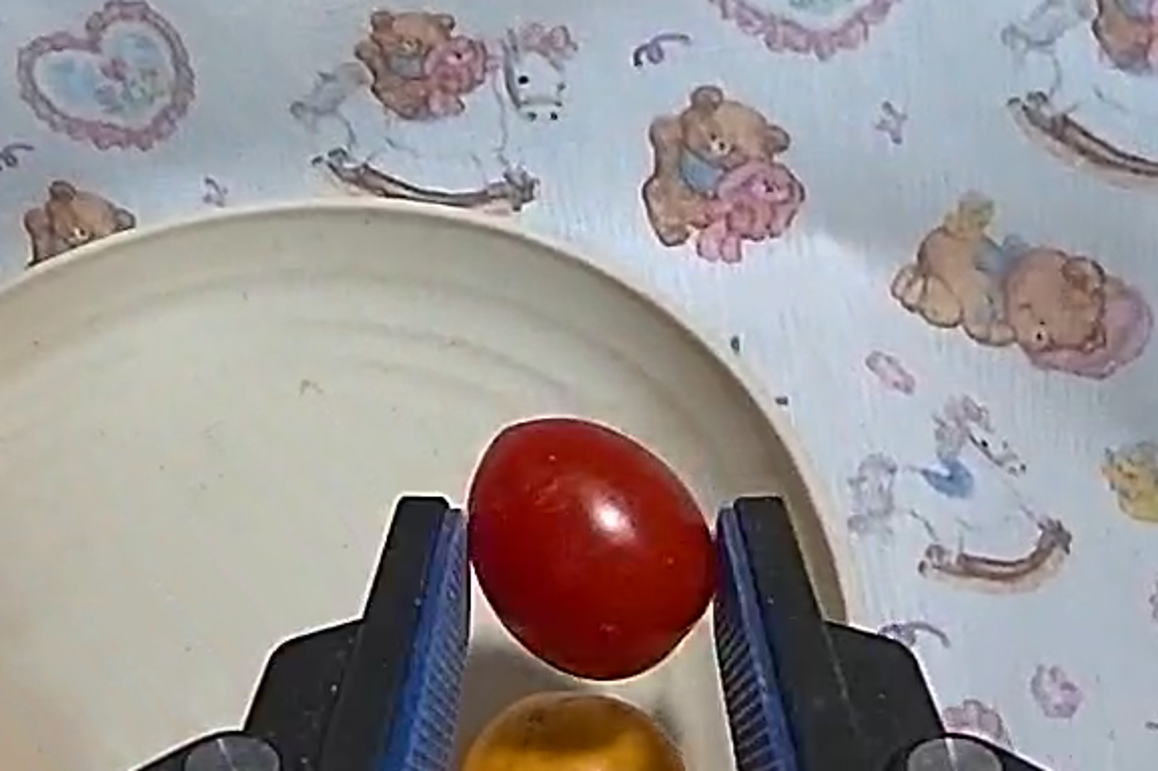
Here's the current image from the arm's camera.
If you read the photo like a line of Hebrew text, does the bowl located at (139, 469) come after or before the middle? after
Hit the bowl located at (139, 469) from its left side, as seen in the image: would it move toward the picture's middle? yes
